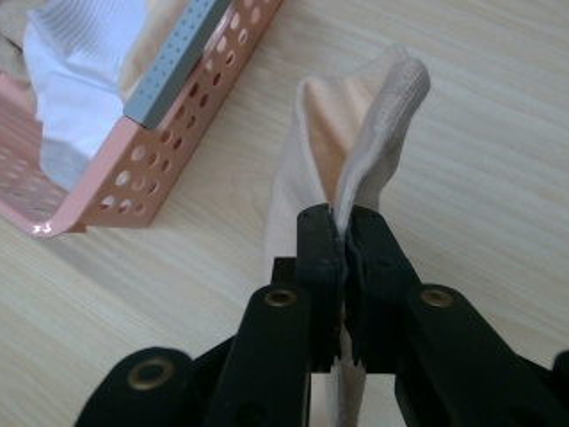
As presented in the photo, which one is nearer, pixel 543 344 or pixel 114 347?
pixel 543 344

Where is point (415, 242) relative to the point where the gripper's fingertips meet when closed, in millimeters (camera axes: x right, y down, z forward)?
(61, 10, 107)

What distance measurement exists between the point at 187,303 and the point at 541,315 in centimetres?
20.2

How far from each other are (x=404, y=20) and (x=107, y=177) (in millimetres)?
194

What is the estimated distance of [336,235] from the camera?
96 millimetres

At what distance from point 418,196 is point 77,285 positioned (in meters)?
0.22

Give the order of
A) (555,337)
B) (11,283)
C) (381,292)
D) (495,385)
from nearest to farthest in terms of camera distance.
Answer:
(495,385) → (381,292) → (555,337) → (11,283)

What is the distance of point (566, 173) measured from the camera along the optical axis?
20.6 cm

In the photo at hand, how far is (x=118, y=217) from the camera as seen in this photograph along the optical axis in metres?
0.21

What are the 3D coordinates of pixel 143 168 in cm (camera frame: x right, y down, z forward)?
(-7.5, -2.4, 21.0)

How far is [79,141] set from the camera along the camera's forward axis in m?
0.26

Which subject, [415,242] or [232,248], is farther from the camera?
[232,248]

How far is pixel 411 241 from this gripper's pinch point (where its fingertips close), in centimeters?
12.3

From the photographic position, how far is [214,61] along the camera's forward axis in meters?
0.22

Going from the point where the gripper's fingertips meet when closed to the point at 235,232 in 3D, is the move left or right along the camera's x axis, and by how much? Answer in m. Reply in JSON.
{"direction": "left", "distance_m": 0.044}

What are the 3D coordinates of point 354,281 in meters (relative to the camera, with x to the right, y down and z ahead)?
(0.016, 0.015, 0.084)

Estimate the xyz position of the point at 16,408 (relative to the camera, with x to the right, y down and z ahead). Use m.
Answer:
(-0.172, 0.126, 0.257)

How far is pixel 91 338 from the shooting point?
9.91 inches

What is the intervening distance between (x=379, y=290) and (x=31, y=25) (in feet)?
0.93

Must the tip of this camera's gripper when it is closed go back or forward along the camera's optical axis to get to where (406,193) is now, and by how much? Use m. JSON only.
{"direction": "forward", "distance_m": 0.111}

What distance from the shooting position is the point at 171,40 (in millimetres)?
171

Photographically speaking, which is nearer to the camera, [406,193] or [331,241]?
[331,241]

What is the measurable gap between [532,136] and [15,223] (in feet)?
0.88

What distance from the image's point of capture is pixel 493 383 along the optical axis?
49mm

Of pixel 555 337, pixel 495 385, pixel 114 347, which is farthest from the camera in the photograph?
pixel 114 347

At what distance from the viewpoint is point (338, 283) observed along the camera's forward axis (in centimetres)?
8.0

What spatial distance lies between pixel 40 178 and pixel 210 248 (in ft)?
0.36
